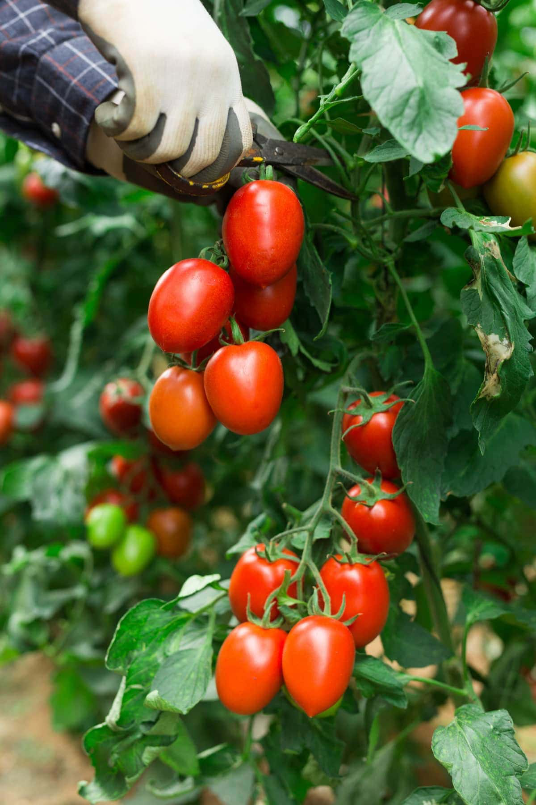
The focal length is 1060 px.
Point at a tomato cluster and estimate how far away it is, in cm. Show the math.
Location: (207, 322)
Edge pixels: (186, 447), (275, 182)
Span in pixels = √((275 - 186)² + (447 - 182)²) = 280 px
Real span ≈ 18.9 cm
Depth = focal length · real span / span in pixels = 1060 · 18.9 / 280 = 71.5 cm
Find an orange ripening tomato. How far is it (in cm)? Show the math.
Location: (481, 143)
Edge pixels: (468, 187), (492, 89)
Span in pixels = √((492 - 468)² + (187 - 89)²) = 101 px
Real span ≈ 6.9 cm
Depth = focal length · real span / span in pixels = 1060 · 6.9 / 101 = 72.4 cm
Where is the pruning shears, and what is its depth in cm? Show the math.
Location: (257, 157)
Edge pixels: (146, 170), (331, 163)
Span in pixels = √((331 - 146)² + (170 - 163)²) = 185 px
Real span ≈ 12.8 cm
Depth = focal length · real span / span in pixels = 1060 · 12.8 / 185 = 73.3 cm
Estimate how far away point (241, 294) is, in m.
0.742
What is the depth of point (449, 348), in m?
0.864
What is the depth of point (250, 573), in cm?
75.1
